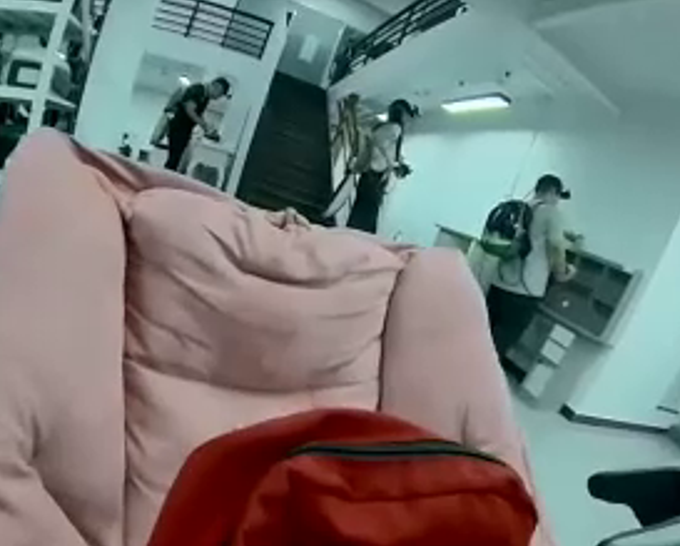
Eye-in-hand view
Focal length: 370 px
### Range to the backpack at pixel <359, 499>?
0.22m

### Pixel <623, 143> nearer to the lens than pixel <75, 452>? True or false?
false

### Straight-line distance, pixel <203, 372> to the backpack at pixel <359, 499>?
0.26m

